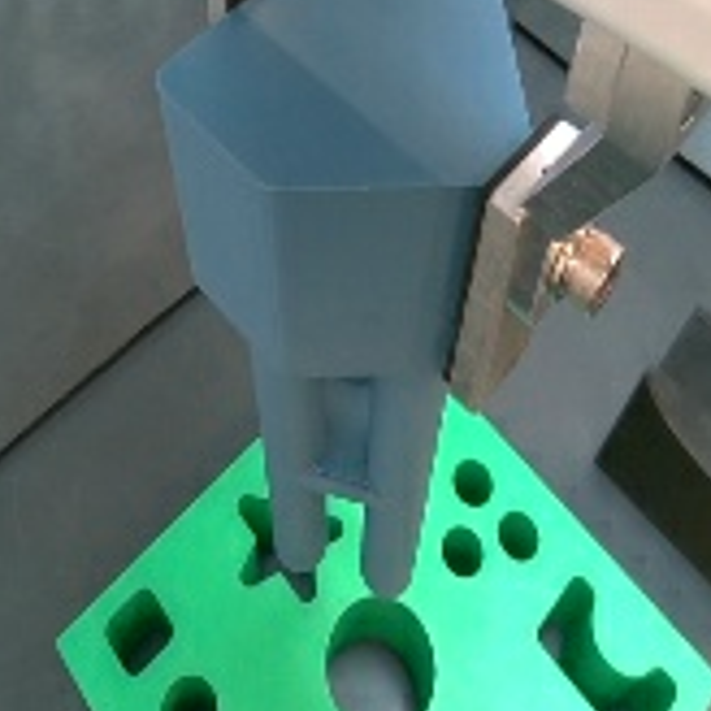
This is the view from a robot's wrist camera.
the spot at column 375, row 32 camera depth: 0.14 meters
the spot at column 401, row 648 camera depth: 0.37 meters
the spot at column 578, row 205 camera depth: 0.11 meters
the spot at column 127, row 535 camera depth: 0.40 meters
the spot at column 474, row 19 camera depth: 0.14 meters
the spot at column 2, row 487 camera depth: 0.40 meters
